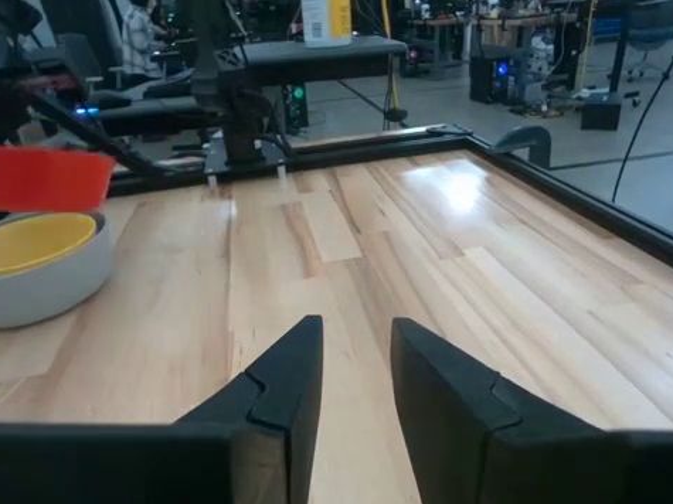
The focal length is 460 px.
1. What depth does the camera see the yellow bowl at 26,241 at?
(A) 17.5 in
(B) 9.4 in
(A)
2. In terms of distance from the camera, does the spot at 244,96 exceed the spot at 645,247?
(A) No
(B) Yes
(B)
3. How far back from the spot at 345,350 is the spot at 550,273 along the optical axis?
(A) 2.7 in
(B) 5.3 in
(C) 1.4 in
(A)
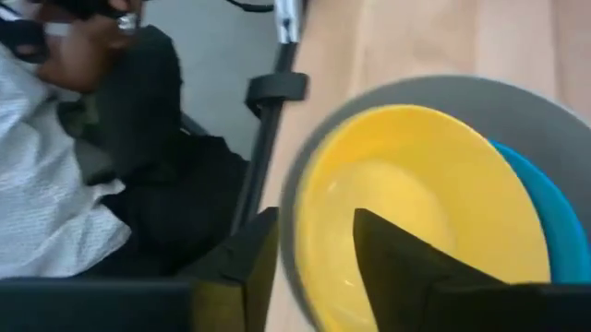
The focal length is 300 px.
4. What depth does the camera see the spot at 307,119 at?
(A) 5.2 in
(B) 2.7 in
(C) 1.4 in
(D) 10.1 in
(D)
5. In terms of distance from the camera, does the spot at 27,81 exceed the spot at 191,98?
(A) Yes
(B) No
(B)
